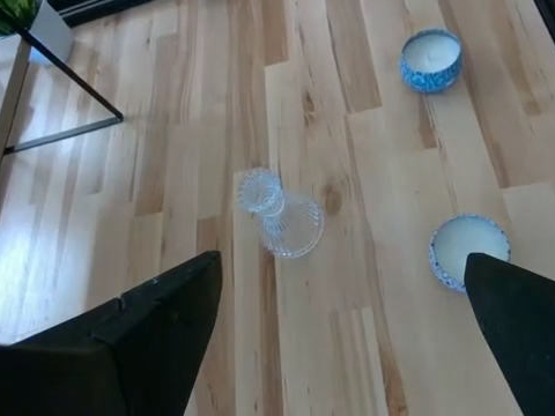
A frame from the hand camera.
[request] Find the depth of the mid-table holder at (278, 214).
[reply] Somewhere near 32.7 centimetres.
[request] Q: distance between the spot at (541, 140) and the mid-table holder at (278, 214)?
[reply] That's roughly 25.6 centimetres.
[request] The spot at (541, 140) vs the spot at (339, 121), which is nearer the lens?
[reply] the spot at (541, 140)
[request] Can you see whether the spot at (265, 283) or the spot at (104, 212) is farther from the camera?
[reply] The spot at (104, 212), I'd say.
